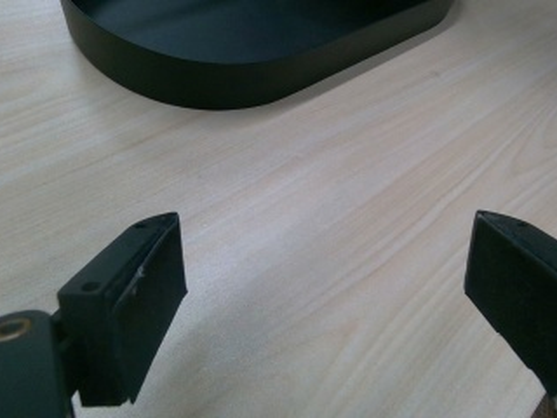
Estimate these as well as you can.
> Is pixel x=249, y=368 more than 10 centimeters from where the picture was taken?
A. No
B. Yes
B
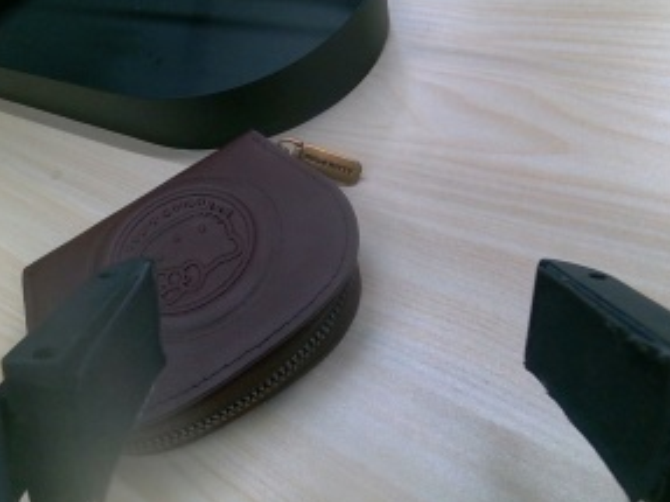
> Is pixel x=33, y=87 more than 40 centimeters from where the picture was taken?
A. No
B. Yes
A
